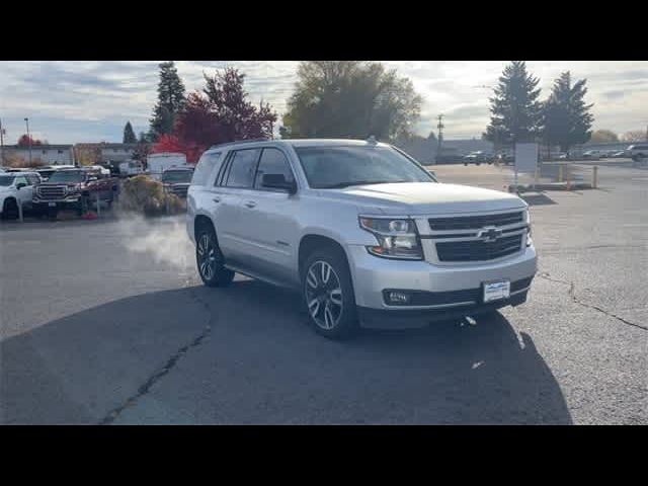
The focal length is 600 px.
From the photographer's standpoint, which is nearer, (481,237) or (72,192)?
(481,237)

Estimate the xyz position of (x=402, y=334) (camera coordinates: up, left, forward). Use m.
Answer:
(-0.94, -0.80, 6.09)

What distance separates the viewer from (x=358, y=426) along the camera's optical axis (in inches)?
157

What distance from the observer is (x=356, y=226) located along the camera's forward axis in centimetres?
546

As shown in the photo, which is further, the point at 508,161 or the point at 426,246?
the point at 508,161

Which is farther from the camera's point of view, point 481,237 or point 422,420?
point 481,237

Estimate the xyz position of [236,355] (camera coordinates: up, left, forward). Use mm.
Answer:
(-1040, 807, 5488)

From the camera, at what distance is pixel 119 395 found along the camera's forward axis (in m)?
4.61

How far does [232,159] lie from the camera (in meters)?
8.14

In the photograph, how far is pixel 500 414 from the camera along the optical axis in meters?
4.12

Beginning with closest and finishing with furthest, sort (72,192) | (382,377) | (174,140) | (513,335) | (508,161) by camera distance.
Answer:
(382,377), (513,335), (72,192), (174,140), (508,161)

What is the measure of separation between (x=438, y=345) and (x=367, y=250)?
1.20 metres

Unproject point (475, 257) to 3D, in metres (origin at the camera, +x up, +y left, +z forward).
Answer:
(-0.13, -1.36, 5.36)

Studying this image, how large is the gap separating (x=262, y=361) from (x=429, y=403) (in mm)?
1641

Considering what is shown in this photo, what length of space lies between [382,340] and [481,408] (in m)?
1.74

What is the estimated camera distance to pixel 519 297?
5.69 meters

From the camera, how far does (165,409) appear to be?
4.33 metres

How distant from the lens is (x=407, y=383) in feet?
15.6

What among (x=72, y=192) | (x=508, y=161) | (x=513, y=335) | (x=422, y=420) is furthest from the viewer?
(x=508, y=161)

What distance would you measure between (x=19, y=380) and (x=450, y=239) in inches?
152

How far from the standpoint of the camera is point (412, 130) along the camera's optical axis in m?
61.7

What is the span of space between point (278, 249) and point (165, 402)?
2.59 m

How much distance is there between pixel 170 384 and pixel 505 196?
3.56m
